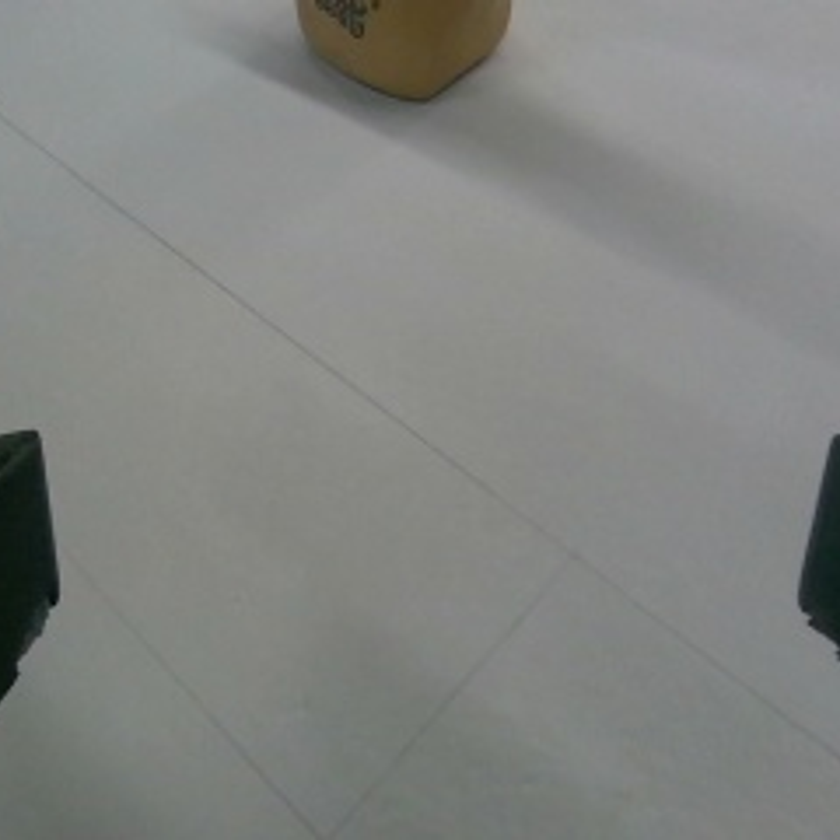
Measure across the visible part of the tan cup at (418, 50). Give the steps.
Physical span ~ 6.7 cm
Edge pixels: (316, 50), (491, 50)
Apparent span = 491 - 316 = 175 px
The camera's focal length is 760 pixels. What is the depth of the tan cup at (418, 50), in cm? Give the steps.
Distance from the camera = focal length * physical span / apparent span = 760 * 6.7 / 175 = 29.1 cm
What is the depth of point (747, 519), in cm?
19.9
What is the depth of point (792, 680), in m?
0.179
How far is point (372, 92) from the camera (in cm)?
29.8
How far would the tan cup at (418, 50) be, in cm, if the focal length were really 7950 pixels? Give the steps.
Distance from the camera = focal length * physical span / apparent span = 7950 * 6.7 / 175 = 304.4 cm
